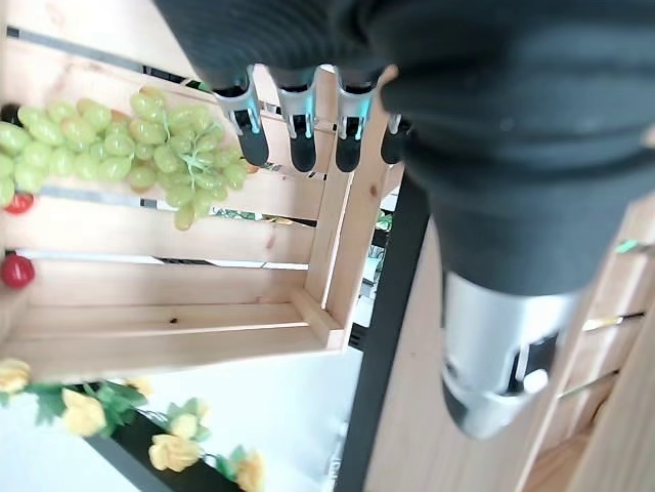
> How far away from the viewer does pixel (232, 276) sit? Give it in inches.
approx. 13.7 inches
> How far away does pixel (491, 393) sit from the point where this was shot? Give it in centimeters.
approx. 7.6 centimeters
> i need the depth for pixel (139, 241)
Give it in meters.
approx. 0.285 meters
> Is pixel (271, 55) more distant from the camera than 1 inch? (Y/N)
Y
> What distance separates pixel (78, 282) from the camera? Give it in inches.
approx. 10.8 inches
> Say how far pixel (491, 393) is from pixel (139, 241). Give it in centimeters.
approx. 30.0 centimeters
